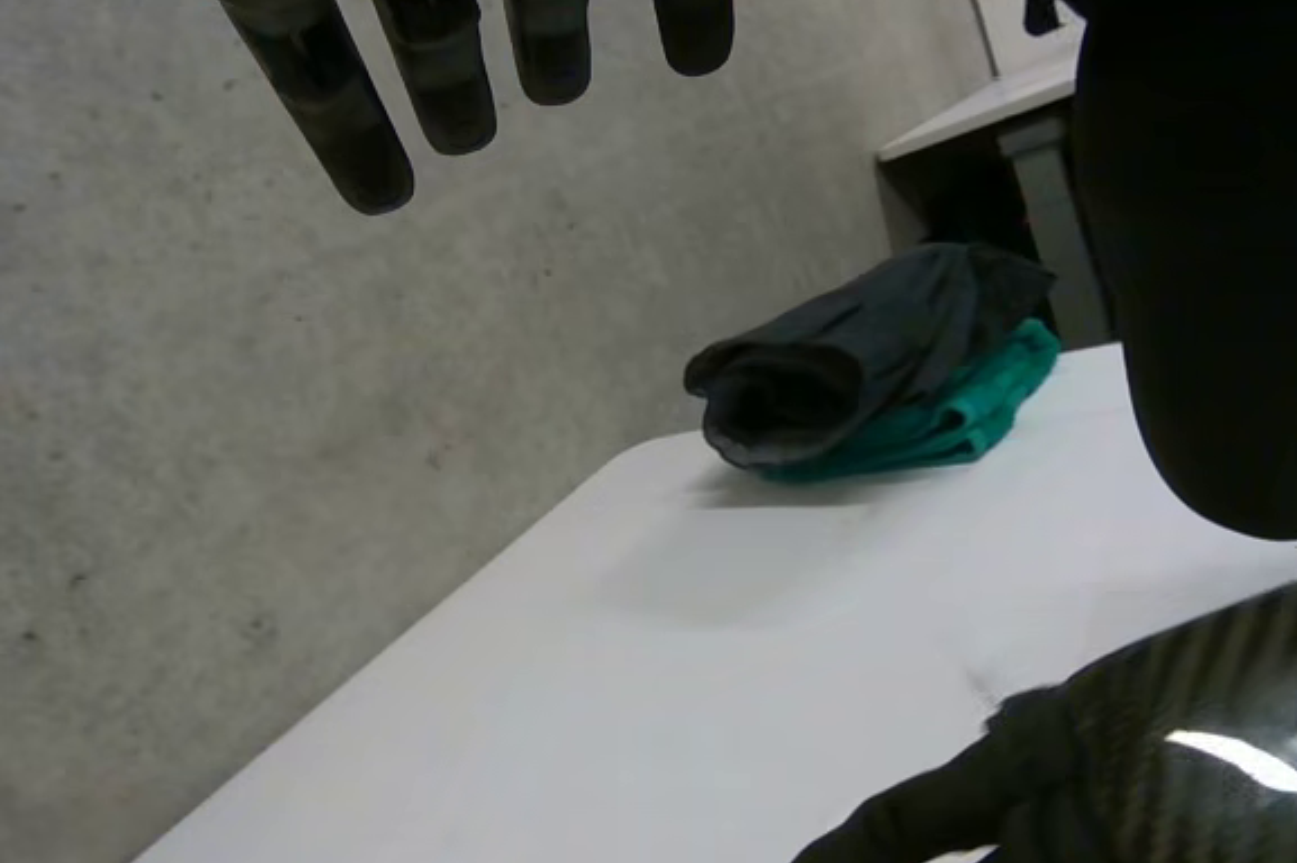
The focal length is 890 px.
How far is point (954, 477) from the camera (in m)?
0.584
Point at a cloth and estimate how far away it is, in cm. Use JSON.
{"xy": [877, 344], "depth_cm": 55.4}
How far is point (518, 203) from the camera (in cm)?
91.6
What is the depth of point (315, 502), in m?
0.684
